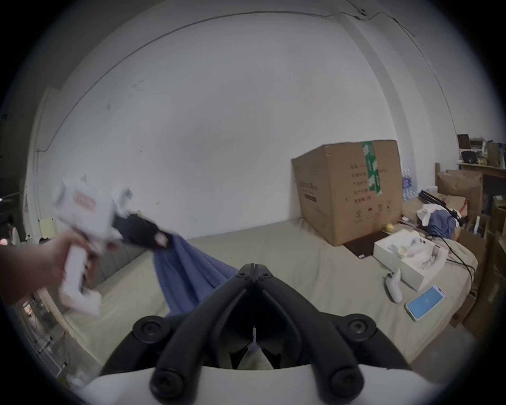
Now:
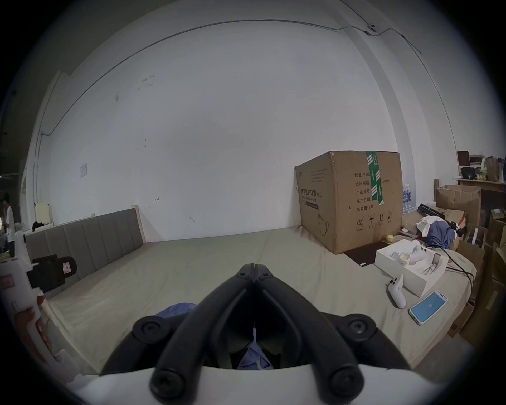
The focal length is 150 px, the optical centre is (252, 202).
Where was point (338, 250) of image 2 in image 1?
[337, 242]
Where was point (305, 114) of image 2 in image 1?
[298, 105]
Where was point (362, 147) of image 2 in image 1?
[358, 138]
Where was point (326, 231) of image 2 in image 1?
[325, 224]
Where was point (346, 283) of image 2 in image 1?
[344, 277]
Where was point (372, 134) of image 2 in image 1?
[369, 120]
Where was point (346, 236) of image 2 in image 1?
[345, 228]
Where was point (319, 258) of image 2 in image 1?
[318, 251]
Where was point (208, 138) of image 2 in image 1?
[201, 137]
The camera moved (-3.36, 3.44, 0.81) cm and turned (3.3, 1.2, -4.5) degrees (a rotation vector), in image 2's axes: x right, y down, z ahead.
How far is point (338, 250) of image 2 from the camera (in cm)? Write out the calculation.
In image 1: (337, 242)
Lens distortion: too large to triangulate
Depth ≈ 64.1 cm
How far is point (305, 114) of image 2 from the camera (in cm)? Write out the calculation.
In image 1: (298, 105)
Lens distortion: too large to triangulate
Depth ≈ 116.1 cm
